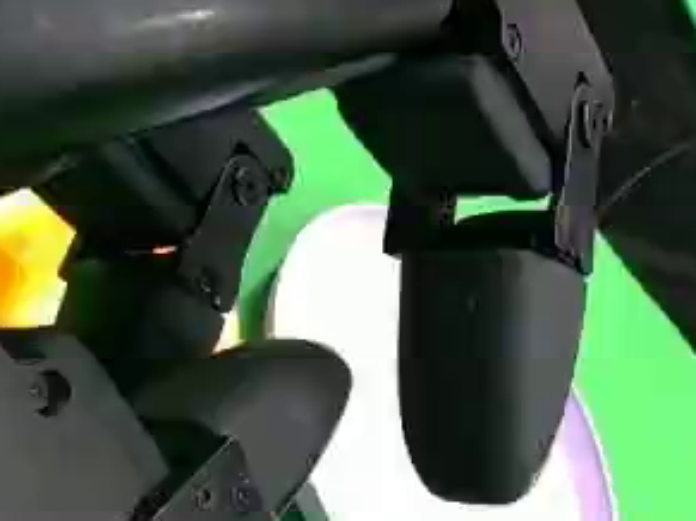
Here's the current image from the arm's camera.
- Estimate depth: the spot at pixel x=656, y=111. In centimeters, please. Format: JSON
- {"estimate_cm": 98.8}
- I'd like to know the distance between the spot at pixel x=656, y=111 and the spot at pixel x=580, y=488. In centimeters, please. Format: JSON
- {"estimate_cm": 68.5}
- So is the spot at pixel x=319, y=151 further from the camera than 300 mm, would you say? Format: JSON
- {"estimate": true}
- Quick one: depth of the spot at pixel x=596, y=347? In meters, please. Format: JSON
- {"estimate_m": 0.547}
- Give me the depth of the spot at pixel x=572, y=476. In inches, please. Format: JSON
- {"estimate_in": 15.8}
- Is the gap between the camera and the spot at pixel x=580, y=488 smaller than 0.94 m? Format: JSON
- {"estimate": true}
